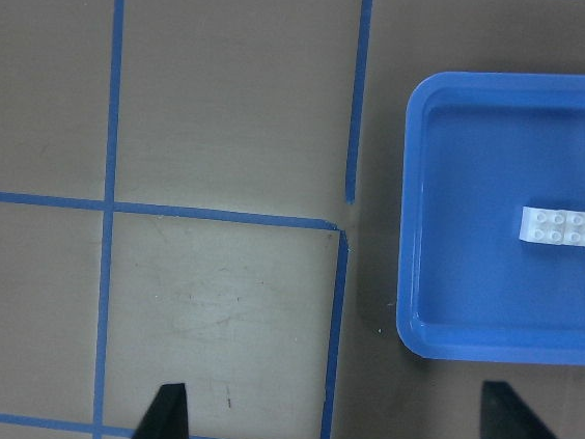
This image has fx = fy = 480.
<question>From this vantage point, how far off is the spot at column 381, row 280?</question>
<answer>Maybe 18.9in.</answer>
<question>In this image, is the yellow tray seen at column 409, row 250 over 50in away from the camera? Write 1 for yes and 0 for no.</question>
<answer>I can't answer that: there isn't a yellow tray in the photo.</answer>
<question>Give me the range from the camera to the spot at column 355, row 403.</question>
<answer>Somewhere near 19.4in.</answer>
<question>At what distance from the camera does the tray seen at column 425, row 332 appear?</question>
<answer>Roughly 18.4in from the viewpoint.</answer>
